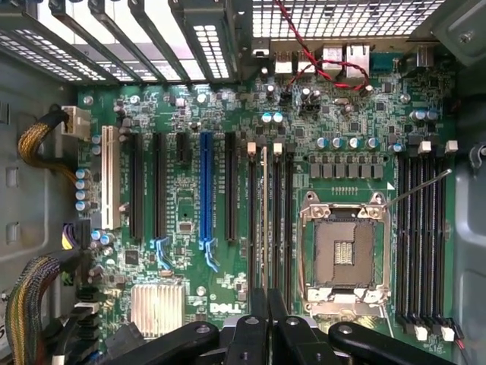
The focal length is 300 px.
What's the minimum gripper opening that fits around the CPU socket @ (345,255)? Reply in plain English.

Best guess: 77 mm.

How far off is the CPU socket @ (345,255) from whoever took this picture? Reply in plain English.

Maybe 252 mm.

how far is the motherboard @ (228,99) from the CPU socket @ (345,255) in real life
Reply in plain English.

The distance is about 165 mm.

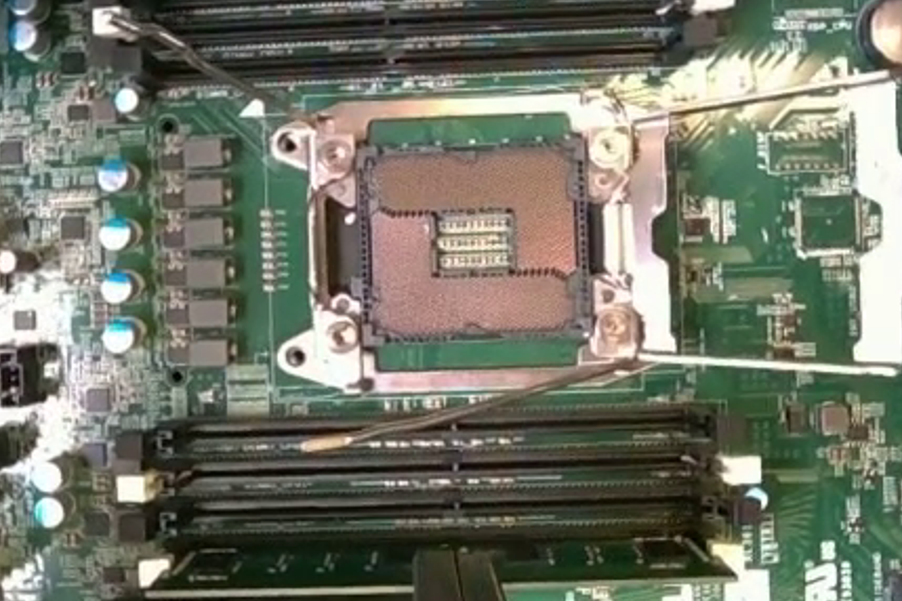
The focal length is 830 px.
What's the minimum gripper opening that fits around the empty CPU socket @ (453,246)? Reply in plain English.

Best guess: 58 mm.

How far off is the empty CPU socket @ (453,246) from whoever took this picture? Reply in plain English.

Maybe 217 mm.

